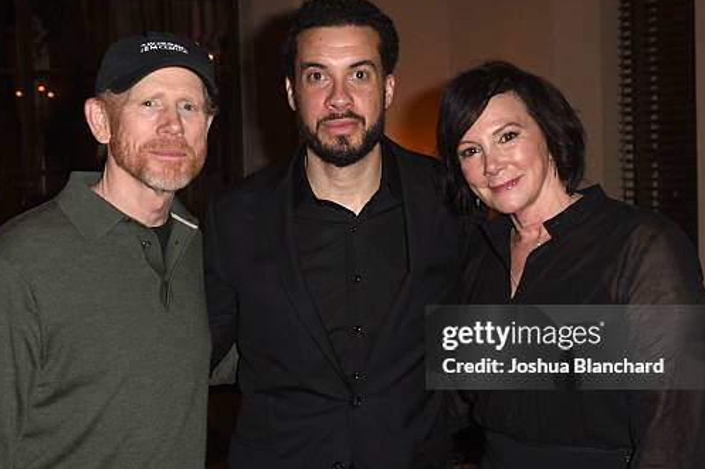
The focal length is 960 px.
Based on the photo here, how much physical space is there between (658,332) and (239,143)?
4.14 m

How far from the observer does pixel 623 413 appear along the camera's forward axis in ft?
5.62

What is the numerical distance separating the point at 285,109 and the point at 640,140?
1.89 m

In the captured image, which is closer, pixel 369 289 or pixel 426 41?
pixel 369 289

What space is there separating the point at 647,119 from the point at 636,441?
3181 mm

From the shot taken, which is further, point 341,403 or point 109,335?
point 341,403

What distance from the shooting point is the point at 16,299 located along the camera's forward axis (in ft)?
5.11

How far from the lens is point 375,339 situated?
201 cm

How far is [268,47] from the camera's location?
17.7 feet

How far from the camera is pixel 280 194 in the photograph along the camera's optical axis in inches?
84.2

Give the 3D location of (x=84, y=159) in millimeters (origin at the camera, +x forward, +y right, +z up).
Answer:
(5188, -1445, 405)

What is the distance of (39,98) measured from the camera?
512cm

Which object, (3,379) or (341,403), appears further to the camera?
(341,403)

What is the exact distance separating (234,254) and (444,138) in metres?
0.52

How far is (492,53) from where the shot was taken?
5.09 metres

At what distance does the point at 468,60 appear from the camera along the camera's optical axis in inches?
209

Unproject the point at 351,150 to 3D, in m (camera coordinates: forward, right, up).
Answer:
(2.08, 0.00, 0.18)

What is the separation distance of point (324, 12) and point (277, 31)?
314cm

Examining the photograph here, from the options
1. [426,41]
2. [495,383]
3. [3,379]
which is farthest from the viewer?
[426,41]

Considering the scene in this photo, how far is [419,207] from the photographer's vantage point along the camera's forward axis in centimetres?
212

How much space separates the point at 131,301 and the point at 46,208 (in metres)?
0.23

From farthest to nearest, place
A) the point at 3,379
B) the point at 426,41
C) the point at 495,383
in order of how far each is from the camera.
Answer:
1. the point at 426,41
2. the point at 495,383
3. the point at 3,379

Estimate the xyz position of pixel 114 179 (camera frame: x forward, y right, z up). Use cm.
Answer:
(181, -45, 10)
